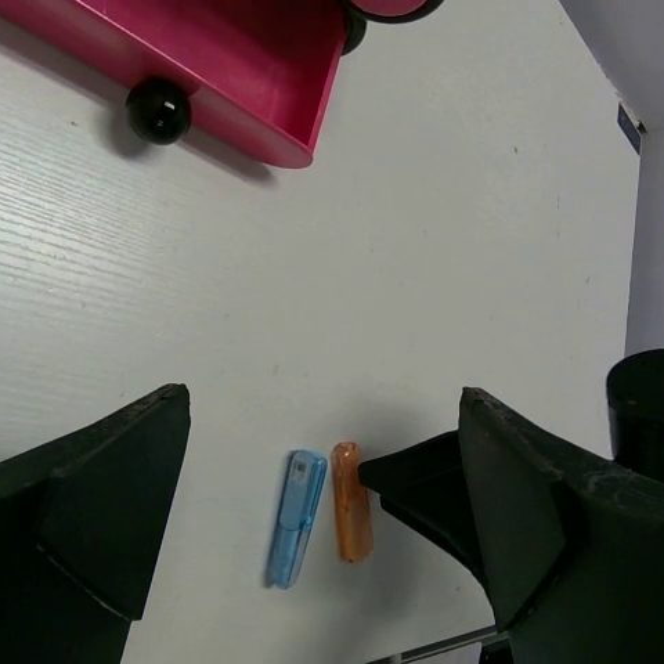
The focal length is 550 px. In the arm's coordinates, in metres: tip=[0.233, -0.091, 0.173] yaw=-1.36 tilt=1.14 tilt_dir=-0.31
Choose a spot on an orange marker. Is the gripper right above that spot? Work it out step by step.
Orange marker: at (349, 497)
Going straight down, the gripper lands at: (84, 376)
Gap right in the image ≈ 0.178 m
Gap up in the image ≈ -0.090 m
Image right, in the arm's axes = (cos(yaw), sin(yaw)) = (cos(-1.36), sin(-1.36)) = (0.209, -0.978)
Image up, in the arm's axes = (-sin(yaw), cos(yaw)) = (0.978, 0.209)
Move = gap right × image right + gap up × image up = 0.178 × (0.209, -0.978) + (-0.090) × (0.978, 0.209) = (-0.051, -0.193) m
Target = tip + move = (0.233, -0.091) + (-0.051, -0.193) = (0.182, -0.284) m
Length of the move = √((-0.051)² + (-0.193)²) = 0.200 m
Lined up (within 0.02 m)? 0.200 ≥ 0.02, so no
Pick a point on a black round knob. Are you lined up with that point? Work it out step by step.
Black round knob: at (159, 109)
Going straight down, the gripper lands at: (84, 376)
Gap right in the image ≈ 0.018 m
Gap up in the image ≈ 0.124 m
Image right, in the arm's axes = (cos(yaw), sin(yaw)) = (cos(-1.36), sin(-1.36)) = (0.209, -0.978)
Image up, in the arm's axes = (-sin(yaw), cos(yaw)) = (0.978, 0.209)
Move = gap right × image right + gap up × image up = 0.018 × (0.209, -0.978) + 0.124 × (0.978, 0.209) = (0.125, 0.008) m
Target = tip + move = (0.233, -0.091) + (0.125, 0.008) = (0.358, -0.083) m
Length of the move = √(0.125² + 0.008²) = 0.125 m
Lined up (within 0.02 m)? 0.125 ≥ 0.02, so no
